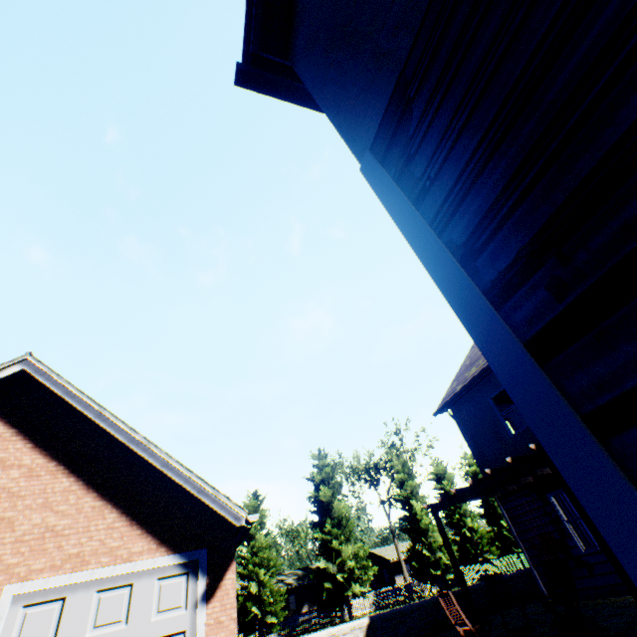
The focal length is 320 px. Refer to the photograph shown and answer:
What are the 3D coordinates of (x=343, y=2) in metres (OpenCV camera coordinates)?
(0.21, -2.58, 2.60)

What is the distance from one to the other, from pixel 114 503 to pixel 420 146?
9.02 meters

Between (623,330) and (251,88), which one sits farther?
(251,88)

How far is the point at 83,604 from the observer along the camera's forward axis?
5.99m

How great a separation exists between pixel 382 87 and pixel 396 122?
364mm

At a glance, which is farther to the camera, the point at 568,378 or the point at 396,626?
the point at 396,626

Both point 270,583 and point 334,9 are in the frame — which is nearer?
point 334,9

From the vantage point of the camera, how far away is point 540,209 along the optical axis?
97cm

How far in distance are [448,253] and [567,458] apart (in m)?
0.80

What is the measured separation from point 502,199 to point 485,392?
44.5 feet

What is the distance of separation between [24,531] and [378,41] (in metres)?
9.73

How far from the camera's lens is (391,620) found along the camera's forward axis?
10.4m

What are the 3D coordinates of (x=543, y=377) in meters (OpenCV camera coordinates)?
(0.65, 0.17, 0.92)

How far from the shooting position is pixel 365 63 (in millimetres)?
2156

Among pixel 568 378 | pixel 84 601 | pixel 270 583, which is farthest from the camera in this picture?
pixel 270 583

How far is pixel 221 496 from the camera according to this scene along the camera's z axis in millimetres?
7324

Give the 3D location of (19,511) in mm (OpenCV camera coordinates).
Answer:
(-6166, 3971, 6566)

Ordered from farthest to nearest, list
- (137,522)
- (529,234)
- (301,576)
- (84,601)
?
(301,576) > (137,522) > (84,601) > (529,234)

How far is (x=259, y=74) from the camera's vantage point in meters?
4.25

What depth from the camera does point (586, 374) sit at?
832 mm

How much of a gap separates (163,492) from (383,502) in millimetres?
46494

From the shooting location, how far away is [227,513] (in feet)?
23.6

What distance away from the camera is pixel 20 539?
20.6 ft
